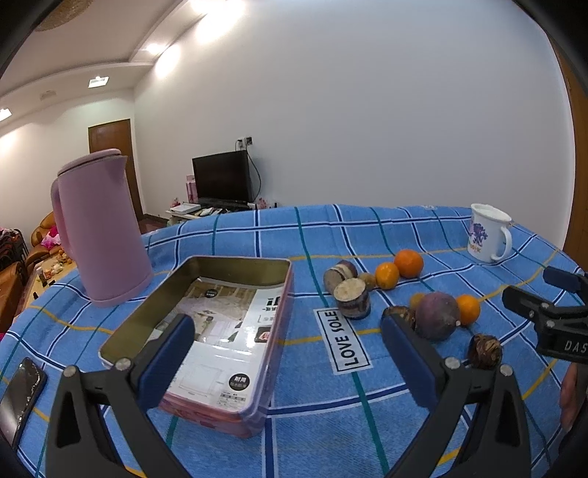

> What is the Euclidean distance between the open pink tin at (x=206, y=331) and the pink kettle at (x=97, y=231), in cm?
21.2
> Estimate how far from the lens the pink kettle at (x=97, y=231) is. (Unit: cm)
23.2
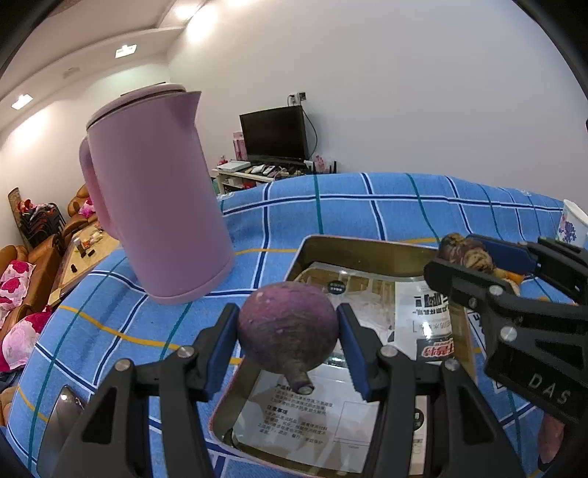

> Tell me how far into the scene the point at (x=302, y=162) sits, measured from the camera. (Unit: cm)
159.8
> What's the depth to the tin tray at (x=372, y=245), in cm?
20.8
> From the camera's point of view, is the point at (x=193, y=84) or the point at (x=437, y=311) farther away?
point at (x=193, y=84)
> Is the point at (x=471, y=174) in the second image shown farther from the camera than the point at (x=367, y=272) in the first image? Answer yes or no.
Yes.
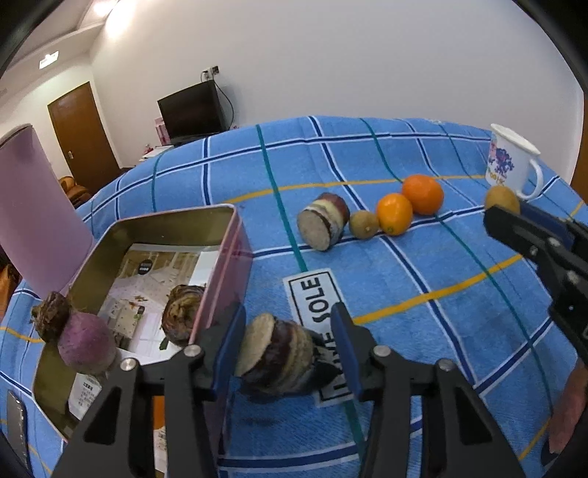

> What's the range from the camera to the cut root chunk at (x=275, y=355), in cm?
9.0
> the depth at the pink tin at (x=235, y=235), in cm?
15.1
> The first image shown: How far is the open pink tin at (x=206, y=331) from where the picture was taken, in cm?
22.7
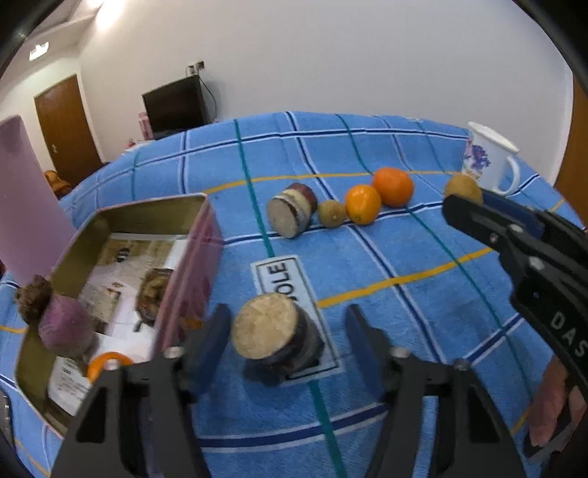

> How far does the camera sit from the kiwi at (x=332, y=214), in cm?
18.9
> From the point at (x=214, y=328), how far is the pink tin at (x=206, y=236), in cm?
8.0
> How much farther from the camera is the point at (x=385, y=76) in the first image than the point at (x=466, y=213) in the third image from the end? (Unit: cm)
67.6
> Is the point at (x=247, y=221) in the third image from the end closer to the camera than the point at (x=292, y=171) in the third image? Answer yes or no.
No.
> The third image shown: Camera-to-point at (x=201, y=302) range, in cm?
10.4
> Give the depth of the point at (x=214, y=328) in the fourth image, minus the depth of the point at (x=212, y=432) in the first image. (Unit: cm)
-3.2
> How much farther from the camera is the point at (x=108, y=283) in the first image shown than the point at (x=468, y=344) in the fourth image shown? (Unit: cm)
14.8
